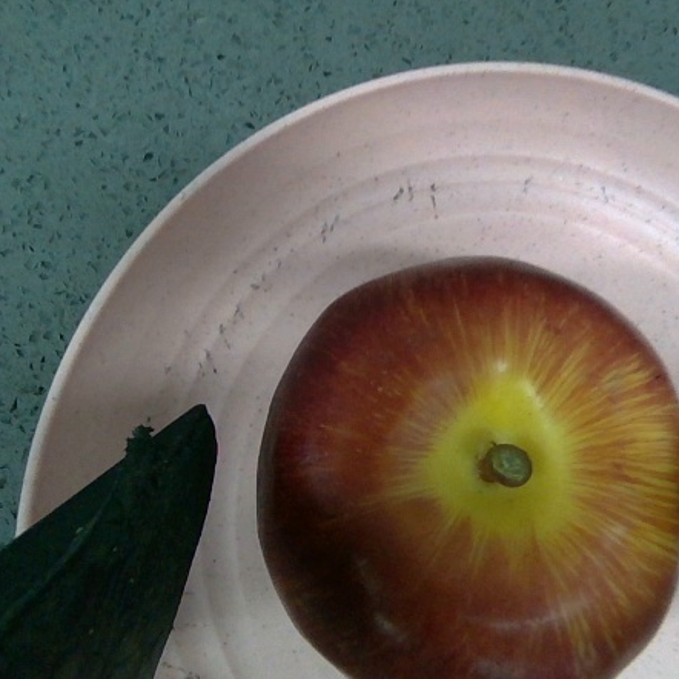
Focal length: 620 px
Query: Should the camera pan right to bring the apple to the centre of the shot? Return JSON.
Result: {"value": "yes"}
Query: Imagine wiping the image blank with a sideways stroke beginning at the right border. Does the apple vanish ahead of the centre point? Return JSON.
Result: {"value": "yes"}
